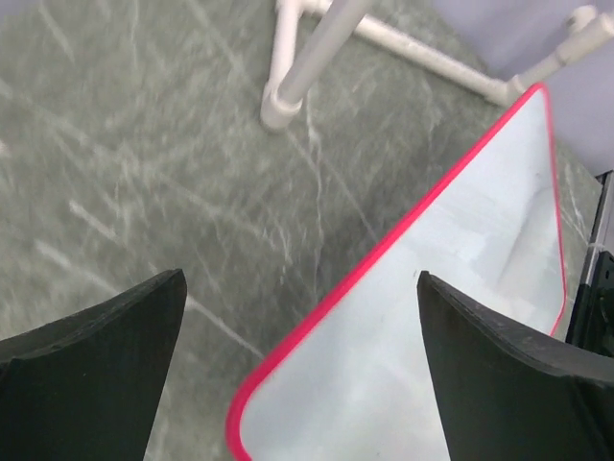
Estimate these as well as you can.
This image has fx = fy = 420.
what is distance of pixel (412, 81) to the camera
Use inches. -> I'd estimate 22.9 in.
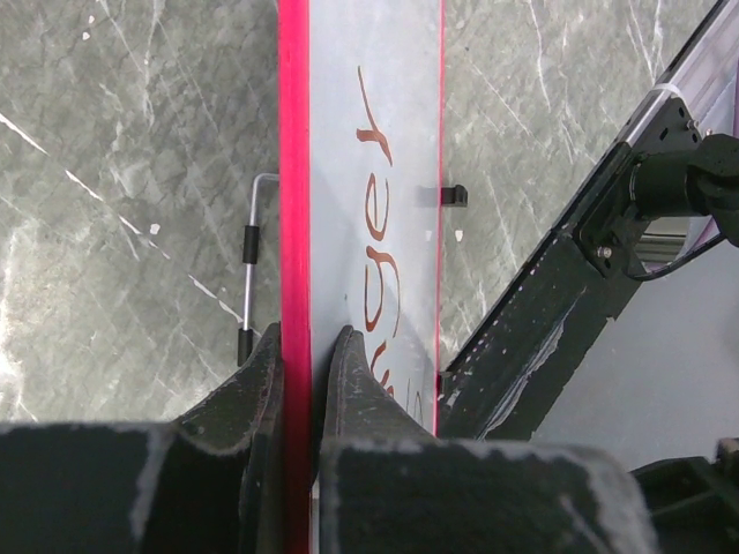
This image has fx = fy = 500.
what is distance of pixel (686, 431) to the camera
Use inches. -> I'd estimate 24.2 in.
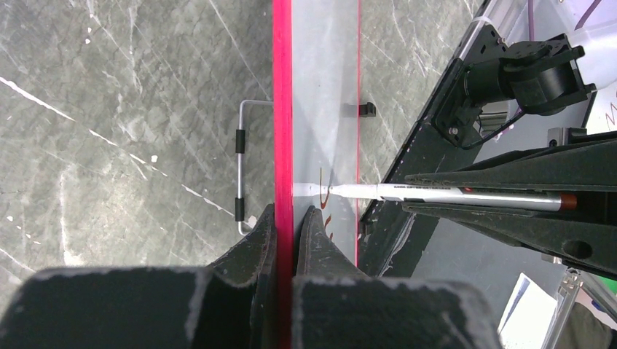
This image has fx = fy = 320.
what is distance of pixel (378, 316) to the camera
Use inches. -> I'd estimate 1.4 in.
